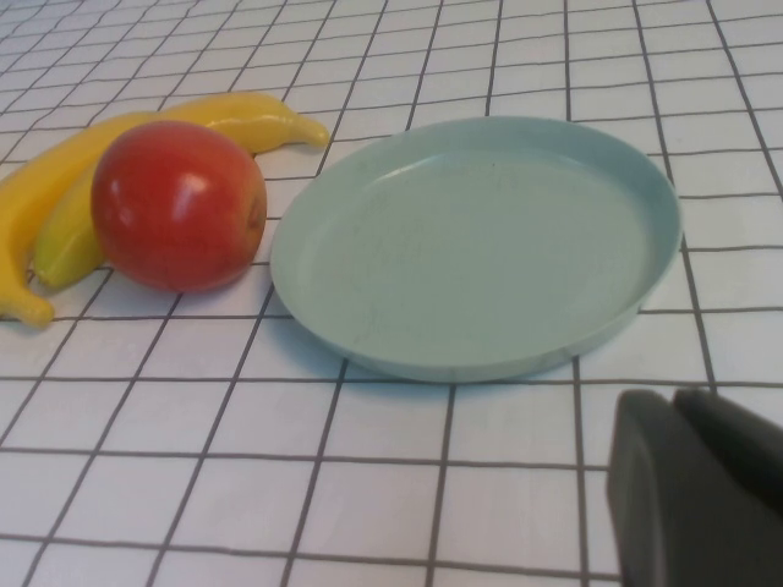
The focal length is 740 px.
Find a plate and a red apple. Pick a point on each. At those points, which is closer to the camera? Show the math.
Plate: pixel (474, 250), depth ≈ 36.4 cm
Red apple: pixel (178, 190), depth ≈ 32.7 cm
Depths: 32.7 < 36.4
Answer: red apple
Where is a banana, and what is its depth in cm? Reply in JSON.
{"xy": [253, 119], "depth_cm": 45.1}
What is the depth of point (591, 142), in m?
0.39
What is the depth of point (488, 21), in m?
0.58
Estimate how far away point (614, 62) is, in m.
0.49
